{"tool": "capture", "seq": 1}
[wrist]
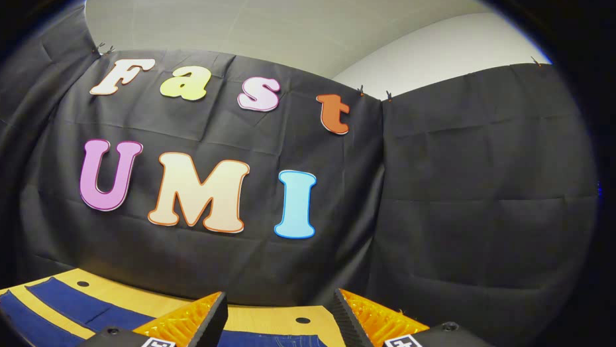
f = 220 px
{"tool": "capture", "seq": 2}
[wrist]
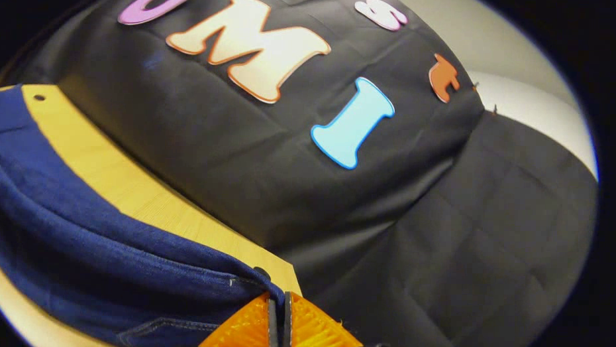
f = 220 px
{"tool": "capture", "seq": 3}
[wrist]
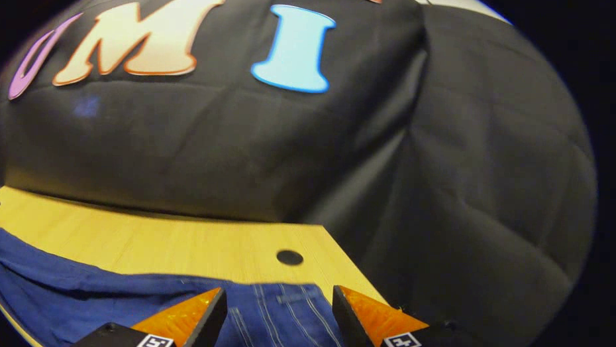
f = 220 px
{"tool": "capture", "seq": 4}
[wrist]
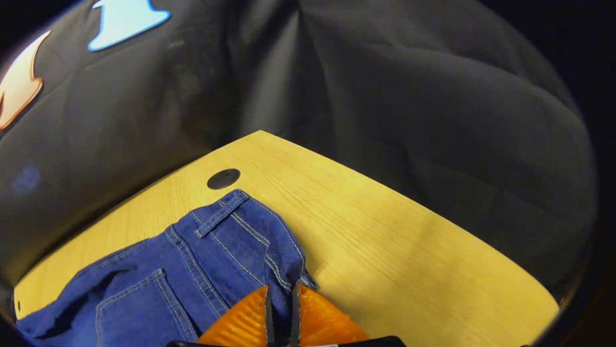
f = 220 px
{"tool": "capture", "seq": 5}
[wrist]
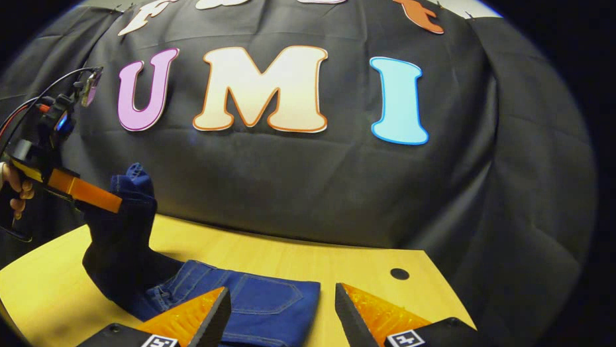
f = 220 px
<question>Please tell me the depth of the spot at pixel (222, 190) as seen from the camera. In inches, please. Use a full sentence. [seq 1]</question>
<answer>Looking through the camera, the spot at pixel (222, 190) is about 27.6 inches away.</answer>
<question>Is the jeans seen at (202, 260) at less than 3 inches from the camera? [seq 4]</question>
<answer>no</answer>
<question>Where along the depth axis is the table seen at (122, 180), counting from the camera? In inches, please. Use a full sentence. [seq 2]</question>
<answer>Looking through the camera, the table seen at (122, 180) is about 13.8 inches away.</answer>
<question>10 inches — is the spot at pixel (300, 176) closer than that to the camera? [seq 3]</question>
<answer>no</answer>
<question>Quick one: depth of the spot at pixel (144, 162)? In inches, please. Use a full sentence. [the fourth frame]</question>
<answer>From the lens, the spot at pixel (144, 162) is about 12.0 inches away.</answer>
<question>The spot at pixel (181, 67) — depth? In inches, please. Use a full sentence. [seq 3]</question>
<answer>The spot at pixel (181, 67) lies at roughly 11.2 inches from the camera.</answer>
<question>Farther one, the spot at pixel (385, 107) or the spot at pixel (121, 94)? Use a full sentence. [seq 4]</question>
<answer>From the camera's viewpoint, the farther of the spot at pixel (385, 107) and the spot at pixel (121, 94) is the spot at pixel (385, 107).</answer>
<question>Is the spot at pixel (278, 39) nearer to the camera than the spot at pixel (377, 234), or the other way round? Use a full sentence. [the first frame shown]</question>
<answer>Looking at the spot at pixel (377, 234) and the spot at pixel (278, 39), the camera sits closer to the spot at pixel (377, 234).</answer>
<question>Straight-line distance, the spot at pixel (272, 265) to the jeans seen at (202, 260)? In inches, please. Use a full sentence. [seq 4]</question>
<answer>The direct distance between the spot at pixel (272, 265) and the jeans seen at (202, 260) works out to 2.9 inches.</answer>
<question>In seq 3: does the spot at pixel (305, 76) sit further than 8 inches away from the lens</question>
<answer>yes</answer>
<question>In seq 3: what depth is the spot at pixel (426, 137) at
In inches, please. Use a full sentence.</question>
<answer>The camera is separated from the spot at pixel (426, 137) by 23.4 inches.</answer>
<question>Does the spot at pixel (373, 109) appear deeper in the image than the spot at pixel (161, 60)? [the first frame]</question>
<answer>yes</answer>
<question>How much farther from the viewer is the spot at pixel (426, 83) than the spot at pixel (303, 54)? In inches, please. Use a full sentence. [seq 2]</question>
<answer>Along the optical axis, the spot at pixel (426, 83) is offset behind the spot at pixel (303, 54) by 5.5 inches.</answer>
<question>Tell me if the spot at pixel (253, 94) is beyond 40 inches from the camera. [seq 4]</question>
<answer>no</answer>
